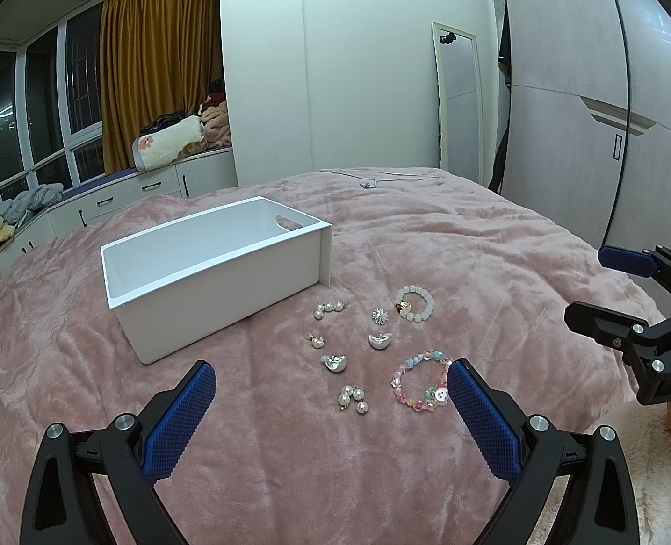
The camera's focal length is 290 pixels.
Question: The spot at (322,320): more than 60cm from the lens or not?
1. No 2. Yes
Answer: 1

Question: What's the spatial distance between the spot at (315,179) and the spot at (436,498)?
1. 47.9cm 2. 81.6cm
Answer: 2

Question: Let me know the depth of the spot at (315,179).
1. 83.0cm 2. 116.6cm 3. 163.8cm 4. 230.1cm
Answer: 1

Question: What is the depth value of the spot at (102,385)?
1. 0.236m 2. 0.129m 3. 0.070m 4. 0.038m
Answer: 1

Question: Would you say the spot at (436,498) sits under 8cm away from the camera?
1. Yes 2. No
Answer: 2

